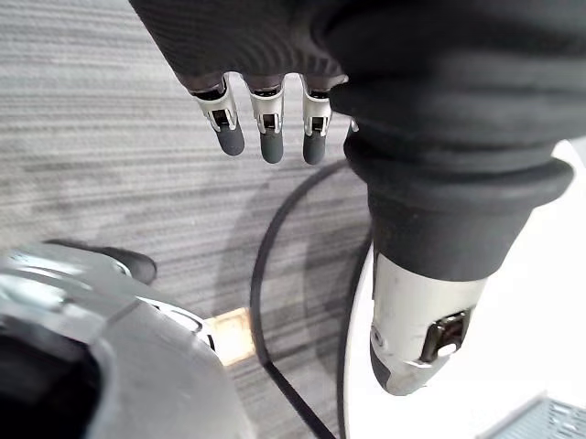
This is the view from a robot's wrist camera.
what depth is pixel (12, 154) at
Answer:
0.429m, roughly.
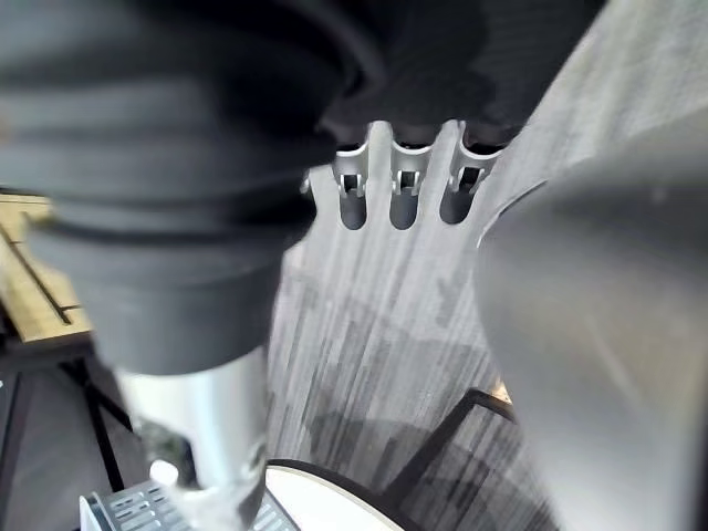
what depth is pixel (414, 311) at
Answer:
0.778m, roughly.
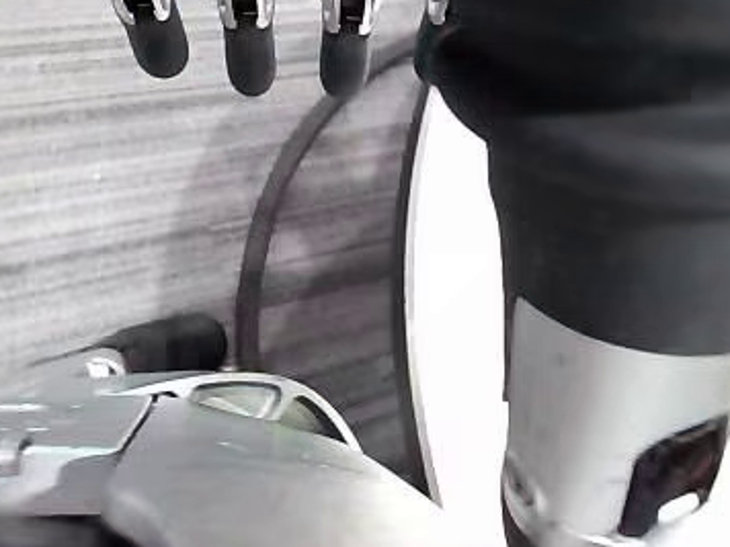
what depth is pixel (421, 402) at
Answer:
0.284m, roughly.
